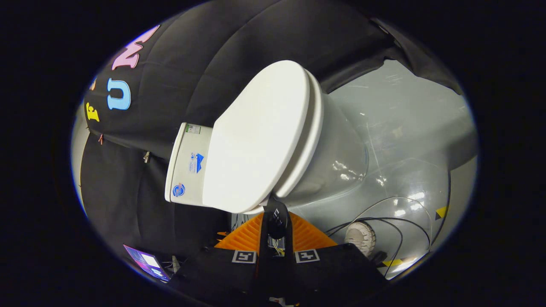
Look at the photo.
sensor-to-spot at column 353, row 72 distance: 402 mm
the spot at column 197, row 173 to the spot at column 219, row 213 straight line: 1032 mm
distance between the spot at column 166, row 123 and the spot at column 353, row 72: 1111 mm
